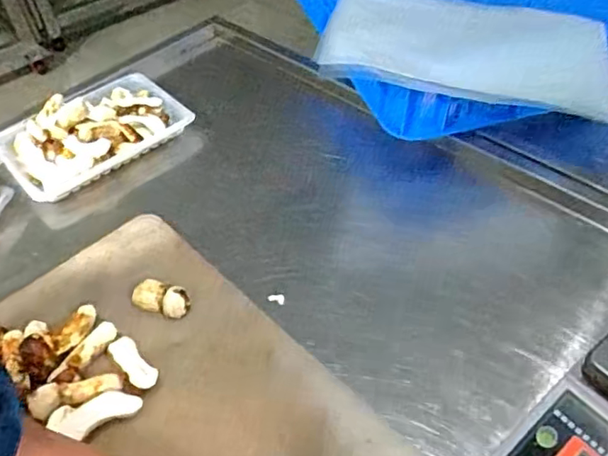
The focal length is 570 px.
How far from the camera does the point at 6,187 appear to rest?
622 mm

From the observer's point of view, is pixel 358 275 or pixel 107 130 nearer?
pixel 358 275

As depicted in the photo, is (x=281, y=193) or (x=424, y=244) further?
(x=281, y=193)

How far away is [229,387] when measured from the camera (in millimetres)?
470

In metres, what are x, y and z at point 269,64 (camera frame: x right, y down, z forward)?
(-0.049, -0.232, 0.800)

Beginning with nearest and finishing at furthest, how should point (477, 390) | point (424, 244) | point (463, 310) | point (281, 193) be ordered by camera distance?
point (477, 390)
point (463, 310)
point (424, 244)
point (281, 193)

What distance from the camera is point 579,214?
1.889 ft

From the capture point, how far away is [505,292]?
0.536 meters

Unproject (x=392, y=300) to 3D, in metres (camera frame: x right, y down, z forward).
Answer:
(0.084, 0.069, 0.538)

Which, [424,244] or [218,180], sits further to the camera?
[218,180]

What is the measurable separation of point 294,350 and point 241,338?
4.9cm

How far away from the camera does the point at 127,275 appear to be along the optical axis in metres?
0.554

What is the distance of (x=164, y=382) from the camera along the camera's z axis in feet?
1.544

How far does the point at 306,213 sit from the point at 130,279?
0.195 meters

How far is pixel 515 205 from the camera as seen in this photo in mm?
598

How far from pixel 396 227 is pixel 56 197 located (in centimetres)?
38.2

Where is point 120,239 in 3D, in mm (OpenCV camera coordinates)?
(-192, 12, 590)

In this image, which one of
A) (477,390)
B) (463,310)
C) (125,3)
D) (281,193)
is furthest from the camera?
(125,3)

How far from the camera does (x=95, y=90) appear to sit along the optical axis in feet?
2.416

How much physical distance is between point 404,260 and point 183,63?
0.504m

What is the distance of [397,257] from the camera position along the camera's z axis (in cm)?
57.5

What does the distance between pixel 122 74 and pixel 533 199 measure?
0.549m

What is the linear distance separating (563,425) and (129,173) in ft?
1.728
